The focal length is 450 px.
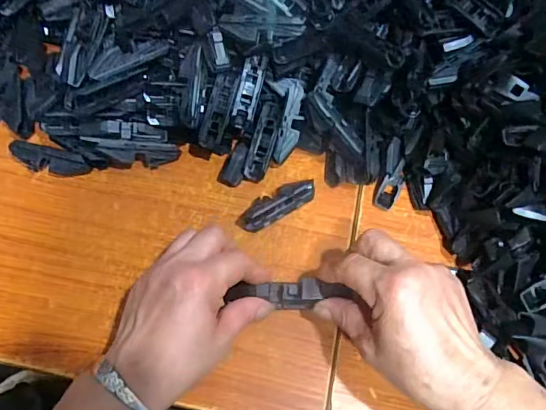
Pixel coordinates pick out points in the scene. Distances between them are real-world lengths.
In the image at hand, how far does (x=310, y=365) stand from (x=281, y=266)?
0.082 meters

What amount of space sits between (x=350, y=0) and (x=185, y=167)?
0.707 feet

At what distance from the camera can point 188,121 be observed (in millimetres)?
393

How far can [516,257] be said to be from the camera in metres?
0.350

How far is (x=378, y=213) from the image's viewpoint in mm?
404

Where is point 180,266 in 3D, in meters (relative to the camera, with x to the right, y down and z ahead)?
(-0.063, 0.042, 0.306)

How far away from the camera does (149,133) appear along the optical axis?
15.89 inches

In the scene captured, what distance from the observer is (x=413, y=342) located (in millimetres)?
268

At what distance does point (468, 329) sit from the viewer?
27.9 cm

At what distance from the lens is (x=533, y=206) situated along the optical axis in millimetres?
361

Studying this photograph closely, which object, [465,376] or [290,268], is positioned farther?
[290,268]

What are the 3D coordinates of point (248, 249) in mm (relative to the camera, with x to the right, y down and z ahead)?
(-21, 38, 383)

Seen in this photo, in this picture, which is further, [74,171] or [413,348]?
[74,171]

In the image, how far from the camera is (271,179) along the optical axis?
1.375 feet

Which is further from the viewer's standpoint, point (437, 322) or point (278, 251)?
point (278, 251)

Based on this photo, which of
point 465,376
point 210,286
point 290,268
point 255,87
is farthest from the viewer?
point 255,87

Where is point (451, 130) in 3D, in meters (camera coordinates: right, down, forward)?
(0.159, -0.066, 0.397)

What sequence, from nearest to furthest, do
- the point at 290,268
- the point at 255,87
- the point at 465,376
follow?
the point at 465,376 → the point at 290,268 → the point at 255,87

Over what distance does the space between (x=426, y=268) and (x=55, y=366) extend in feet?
0.924

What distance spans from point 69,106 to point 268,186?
186 millimetres

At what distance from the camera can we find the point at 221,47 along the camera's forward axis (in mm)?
384

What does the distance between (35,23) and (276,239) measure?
0.347 m

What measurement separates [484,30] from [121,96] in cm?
32.5
